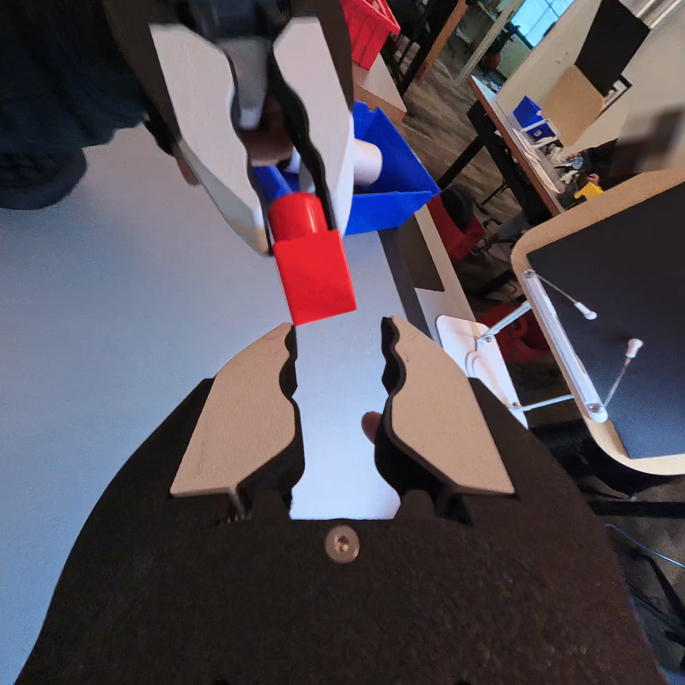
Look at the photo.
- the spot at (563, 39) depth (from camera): 3.6 m
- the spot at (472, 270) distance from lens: 2.3 m
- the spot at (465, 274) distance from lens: 2.2 m
